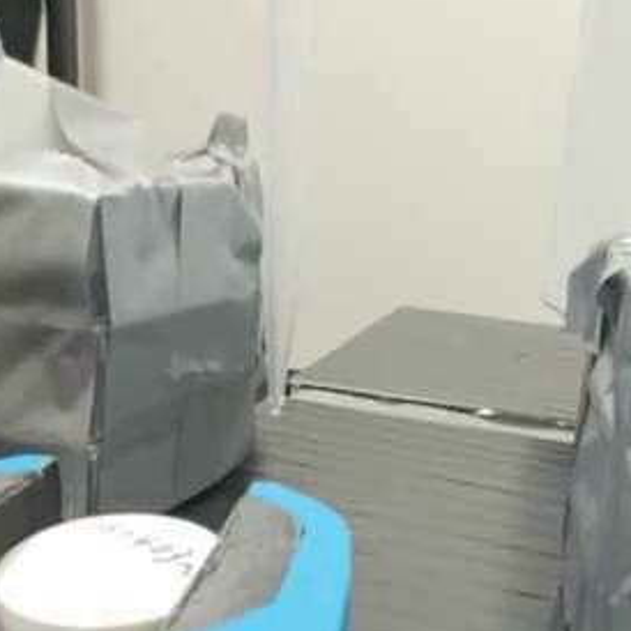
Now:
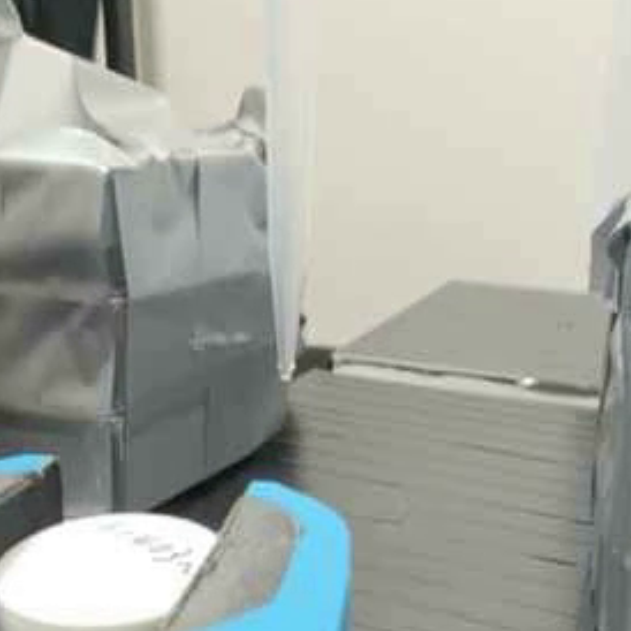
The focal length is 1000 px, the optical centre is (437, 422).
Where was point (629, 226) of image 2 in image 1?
[621, 275]
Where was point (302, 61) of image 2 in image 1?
[299, 99]
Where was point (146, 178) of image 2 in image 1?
[132, 205]
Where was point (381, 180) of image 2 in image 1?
[330, 202]
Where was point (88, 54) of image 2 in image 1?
[33, 62]
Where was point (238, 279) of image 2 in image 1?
[215, 308]
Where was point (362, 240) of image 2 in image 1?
[309, 261]
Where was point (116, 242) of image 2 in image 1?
[100, 269]
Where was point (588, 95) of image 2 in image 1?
[537, 128]
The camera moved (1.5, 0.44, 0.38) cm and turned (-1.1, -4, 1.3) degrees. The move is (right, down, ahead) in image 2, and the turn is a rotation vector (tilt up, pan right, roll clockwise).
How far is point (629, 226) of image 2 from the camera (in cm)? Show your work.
Match in image 1: (621, 275)
Lens distortion: small
Corrected for the turn = (621, 275) rotated by (1.1, 4, -1.3) degrees = (691, 248)
Parallax in x = 691 - 629 = 62 px
Pixels from centre = 691 - 437 = 254 px
Depth = (focal length * move right - pixels from centre * move ahead) / parallax = (1000 * 1.5 - 254 * 0.38) / 62 = (1500 - 96.52) / 62 = 1403.48 / 62 = 22.6 cm
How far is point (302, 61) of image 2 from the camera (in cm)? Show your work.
Match in image 1: (299, 99)
Lens distortion: small
Corrected for the turn = (299, 99) rotated by (1.1, 4, -1.3) degrees = (361, 83)
Parallax in x = 361 - 302 = 59 px
Pixels from centre = 361 - 437 = -76 px
Depth = (focal length * move right - pixels from centre * move ahead) / parallax = (1000 * 1.5 - (-76) * 0.38) / 59 = (1500 - (-28.88)) / 59 = 1528.88 / 59 = 25.9 cm
